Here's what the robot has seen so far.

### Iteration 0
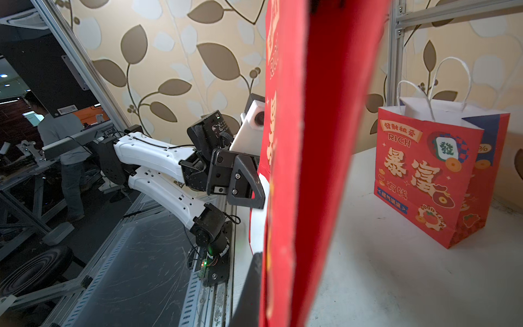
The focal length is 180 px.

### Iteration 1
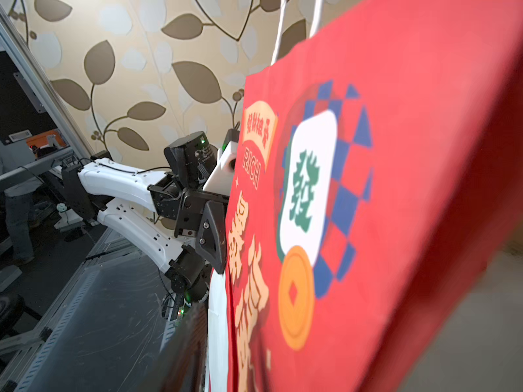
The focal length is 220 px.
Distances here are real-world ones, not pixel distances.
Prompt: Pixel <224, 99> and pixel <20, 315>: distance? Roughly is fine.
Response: Looks like 147 cm.

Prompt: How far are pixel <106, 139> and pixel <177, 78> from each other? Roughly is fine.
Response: Just about 30 cm.

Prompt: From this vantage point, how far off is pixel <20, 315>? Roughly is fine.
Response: Somewhere near 111 cm.

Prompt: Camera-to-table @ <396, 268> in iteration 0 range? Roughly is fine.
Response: Maybe 40 cm.

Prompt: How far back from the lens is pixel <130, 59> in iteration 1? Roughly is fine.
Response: Pixel <130, 59> in iteration 1 sits about 61 cm away.

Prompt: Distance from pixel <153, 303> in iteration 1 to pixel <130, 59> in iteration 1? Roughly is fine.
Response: I get 66 cm.

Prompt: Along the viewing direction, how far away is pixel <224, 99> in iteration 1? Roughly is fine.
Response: 69 cm from the camera.

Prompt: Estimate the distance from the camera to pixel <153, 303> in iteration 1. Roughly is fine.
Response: Somewhere near 64 cm.

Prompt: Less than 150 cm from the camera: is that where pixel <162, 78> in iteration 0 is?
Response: Yep

